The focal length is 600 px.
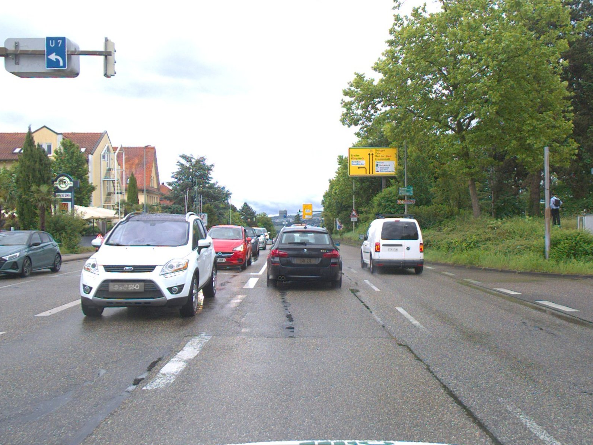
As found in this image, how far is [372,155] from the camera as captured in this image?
1698 inches

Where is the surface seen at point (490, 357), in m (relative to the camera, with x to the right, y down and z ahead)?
(2.29, 1.51, 6.99)

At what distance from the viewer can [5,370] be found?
635 centimetres

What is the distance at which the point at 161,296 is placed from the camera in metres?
9.42

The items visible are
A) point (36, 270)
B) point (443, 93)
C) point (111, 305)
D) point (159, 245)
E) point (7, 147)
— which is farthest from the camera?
point (7, 147)

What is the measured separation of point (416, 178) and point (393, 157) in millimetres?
4939

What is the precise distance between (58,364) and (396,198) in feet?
108

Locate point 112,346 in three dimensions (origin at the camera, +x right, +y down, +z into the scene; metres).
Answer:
(-2.27, 1.46, 7.49)

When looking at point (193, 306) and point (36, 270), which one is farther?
point (36, 270)

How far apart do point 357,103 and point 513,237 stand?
11194 millimetres

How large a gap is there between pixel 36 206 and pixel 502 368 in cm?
3684

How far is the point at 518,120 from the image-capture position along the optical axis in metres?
27.7

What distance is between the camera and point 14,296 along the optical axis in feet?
44.3

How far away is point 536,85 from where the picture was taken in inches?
1031

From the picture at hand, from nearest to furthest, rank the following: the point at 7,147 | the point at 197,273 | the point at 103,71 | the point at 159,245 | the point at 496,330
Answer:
1. the point at 496,330
2. the point at 197,273
3. the point at 159,245
4. the point at 103,71
5. the point at 7,147

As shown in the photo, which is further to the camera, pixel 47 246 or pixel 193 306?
pixel 47 246

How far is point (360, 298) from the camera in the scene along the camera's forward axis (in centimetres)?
1269

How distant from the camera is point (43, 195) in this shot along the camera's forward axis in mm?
34900

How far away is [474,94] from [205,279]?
1833cm

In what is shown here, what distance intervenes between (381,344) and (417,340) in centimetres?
64

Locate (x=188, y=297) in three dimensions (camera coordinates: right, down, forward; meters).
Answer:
(-1.75, 1.17, 9.79)

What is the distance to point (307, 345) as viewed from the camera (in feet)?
24.6

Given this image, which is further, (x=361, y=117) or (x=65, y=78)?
(x=361, y=117)
